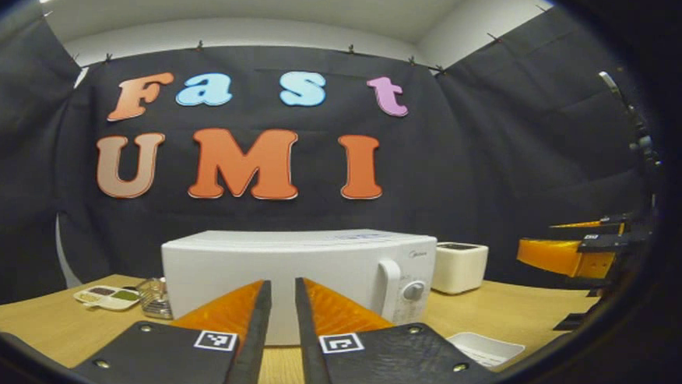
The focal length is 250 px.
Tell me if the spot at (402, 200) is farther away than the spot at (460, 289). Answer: yes
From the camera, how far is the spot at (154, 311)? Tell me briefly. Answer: 354 millimeters, roughly.
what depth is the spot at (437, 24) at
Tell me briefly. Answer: It's 1771 millimeters away.
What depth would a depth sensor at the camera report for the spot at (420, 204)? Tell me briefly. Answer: The depth is 853 millimeters.
